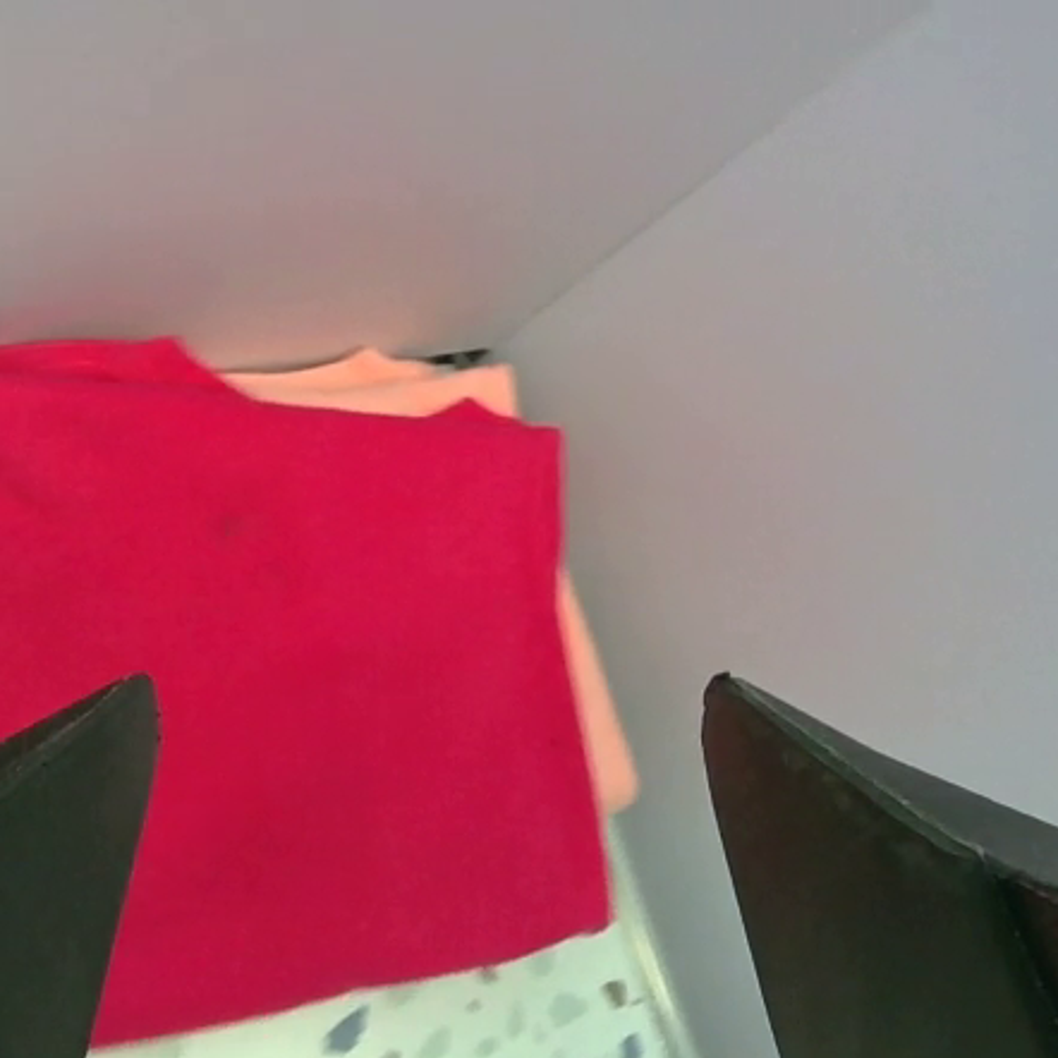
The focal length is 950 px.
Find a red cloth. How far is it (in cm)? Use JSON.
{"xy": [329, 580], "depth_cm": 36.5}
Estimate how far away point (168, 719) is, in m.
0.320
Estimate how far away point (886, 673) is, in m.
0.369
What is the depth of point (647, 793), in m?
0.469
